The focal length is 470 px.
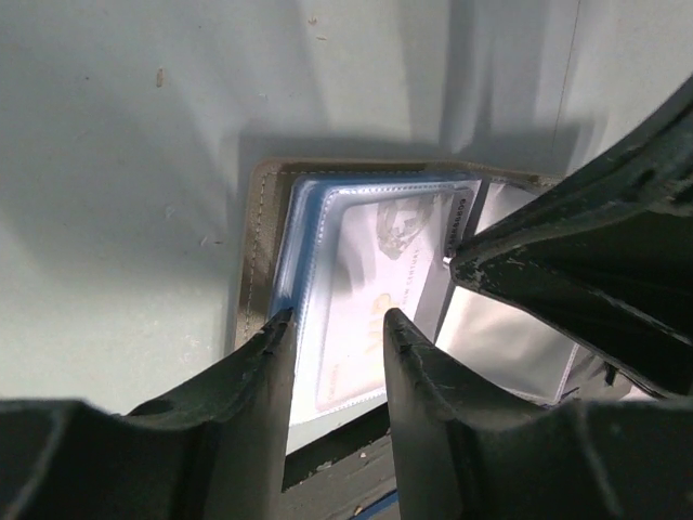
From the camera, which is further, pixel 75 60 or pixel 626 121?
pixel 626 121

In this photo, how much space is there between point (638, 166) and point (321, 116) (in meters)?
0.079

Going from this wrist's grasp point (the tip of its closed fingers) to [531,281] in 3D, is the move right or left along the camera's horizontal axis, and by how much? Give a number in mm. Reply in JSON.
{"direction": "right", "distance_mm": 61}

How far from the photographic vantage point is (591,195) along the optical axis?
0.384ft

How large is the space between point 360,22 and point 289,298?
0.080 meters

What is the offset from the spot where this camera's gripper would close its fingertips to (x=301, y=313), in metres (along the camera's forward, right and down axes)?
(-0.003, -0.011, -0.002)

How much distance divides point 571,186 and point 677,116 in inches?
1.22

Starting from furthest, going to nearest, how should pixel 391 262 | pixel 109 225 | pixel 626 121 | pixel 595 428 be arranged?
1. pixel 626 121
2. pixel 391 262
3. pixel 109 225
4. pixel 595 428

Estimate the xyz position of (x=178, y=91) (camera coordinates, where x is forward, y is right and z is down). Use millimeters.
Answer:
(109, -40, -40)

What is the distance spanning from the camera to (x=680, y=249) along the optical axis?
111 millimetres

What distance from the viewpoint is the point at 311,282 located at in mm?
142

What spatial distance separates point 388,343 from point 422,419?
0.181ft

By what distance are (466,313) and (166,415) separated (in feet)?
0.482

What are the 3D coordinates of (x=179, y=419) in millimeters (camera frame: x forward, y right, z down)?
(64, -23, 22)

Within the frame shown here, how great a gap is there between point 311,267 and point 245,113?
0.047m

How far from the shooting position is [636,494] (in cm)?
3.0

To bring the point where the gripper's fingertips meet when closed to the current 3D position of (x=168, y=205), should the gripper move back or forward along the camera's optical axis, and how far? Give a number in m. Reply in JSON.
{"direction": "back", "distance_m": 0.028}

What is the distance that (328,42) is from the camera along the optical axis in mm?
120

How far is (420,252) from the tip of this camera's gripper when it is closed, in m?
0.037

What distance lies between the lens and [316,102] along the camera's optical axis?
0.126m

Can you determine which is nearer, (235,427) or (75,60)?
(235,427)

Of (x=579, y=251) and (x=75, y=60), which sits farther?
(x=579, y=251)

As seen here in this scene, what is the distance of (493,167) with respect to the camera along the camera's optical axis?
0.558 ft

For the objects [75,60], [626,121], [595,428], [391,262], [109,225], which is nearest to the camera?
[595,428]

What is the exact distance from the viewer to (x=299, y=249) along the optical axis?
136mm

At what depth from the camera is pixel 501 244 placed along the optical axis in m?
0.143

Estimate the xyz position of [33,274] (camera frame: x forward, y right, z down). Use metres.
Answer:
(0.114, -0.078, 0.004)
